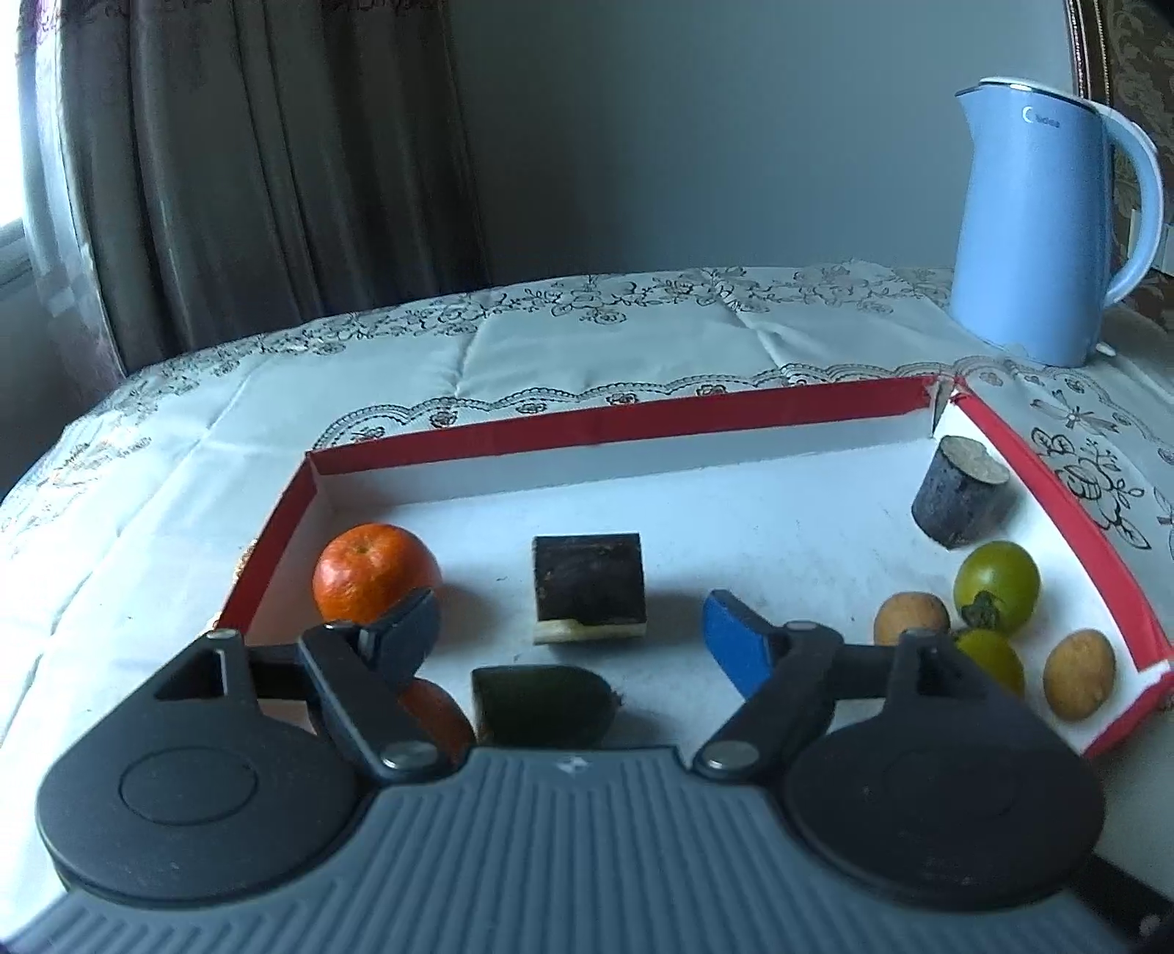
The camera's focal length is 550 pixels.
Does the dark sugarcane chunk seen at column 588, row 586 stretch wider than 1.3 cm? yes
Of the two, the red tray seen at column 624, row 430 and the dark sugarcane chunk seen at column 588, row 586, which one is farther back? Farther: the red tray
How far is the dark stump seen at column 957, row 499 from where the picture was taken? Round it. 17 cm from the camera.
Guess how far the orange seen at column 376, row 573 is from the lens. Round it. It's 16 cm away.
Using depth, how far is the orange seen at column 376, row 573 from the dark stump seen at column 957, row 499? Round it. 21 cm
